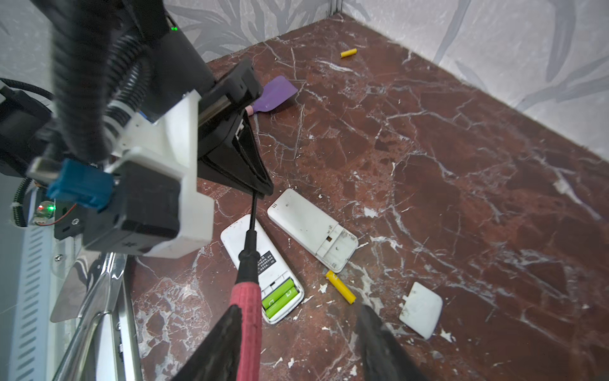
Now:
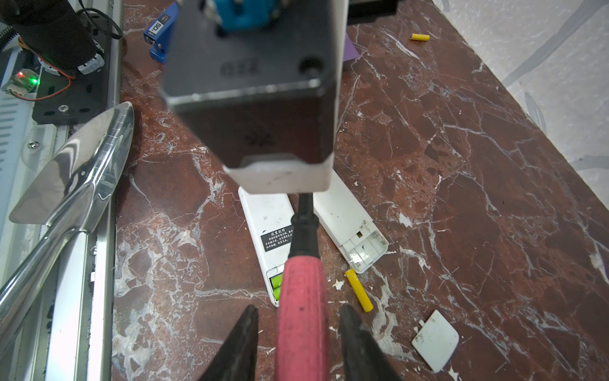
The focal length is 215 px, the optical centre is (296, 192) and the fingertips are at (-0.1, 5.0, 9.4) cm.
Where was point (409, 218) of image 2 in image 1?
[374, 209]
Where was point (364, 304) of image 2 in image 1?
[348, 297]
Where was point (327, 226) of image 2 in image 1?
[300, 241]
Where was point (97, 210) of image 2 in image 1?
[114, 293]
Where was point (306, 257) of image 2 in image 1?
[241, 285]
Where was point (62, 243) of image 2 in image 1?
[93, 327]
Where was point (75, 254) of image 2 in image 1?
[104, 333]
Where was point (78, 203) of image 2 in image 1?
[99, 292]
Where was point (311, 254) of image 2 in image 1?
[247, 280]
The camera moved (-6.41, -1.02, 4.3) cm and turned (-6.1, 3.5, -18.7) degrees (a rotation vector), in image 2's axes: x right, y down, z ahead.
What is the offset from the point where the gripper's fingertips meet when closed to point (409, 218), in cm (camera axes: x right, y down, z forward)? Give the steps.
Same point in image 1: (374, 209)
Lens distortion: small
Corrected for the turn = (374, 209) rotated by (6.1, -3.5, 18.7) degrees = (353, 208)
Parallax in x = 353 - 409 = -56 px
Pixels from centre = 353 - 296 = 57 px
Depth = (focal length * move right - pixels from centre * move ahead) / parallax = (215 * (-6.41) - 57 * 4.3) / (-56) = (-1378.15 - 245.1) / (-56) = -1623.25 / (-56) = 29.0 cm
Right of the camera ~ 15.4 cm
Down from the camera ~ 3.3 cm
From the fingertips = (right, down, depth) - fingertips = (15.4, 3.3, 29.0) - (-0.1, 5.0, 9.4) = (15.5, -1.7, 19.6) cm
Is that point where the fingertips would close? no
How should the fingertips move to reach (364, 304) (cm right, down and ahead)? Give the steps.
Same point in image 1: (348, 297)
Lens distortion: small
Corrected for the turn = (348, 297) rotated by (6.1, -3.5, 18.7) degrees = (302, 278)
Parallax in x = 302 - 364 = -62 px
Pixels from centre = 302 - 296 = 6 px
Depth = (focal length * move right - pixels from centre * move ahead) / parallax = (215 * (-6.41) - 6 * 4.3) / (-62) = (-1378.15 - 25.8) / (-62) = -1403.95 / (-62) = 22.6 cm
Right of the camera ~ 7.2 cm
Down from the camera ~ 11.1 cm
From the fingertips = (right, down, depth) - fingertips = (7.2, 11.1, 22.6) - (-0.1, 5.0, 9.4) = (7.3, 6.1, 13.2) cm
Is that point where the fingertips would close? no
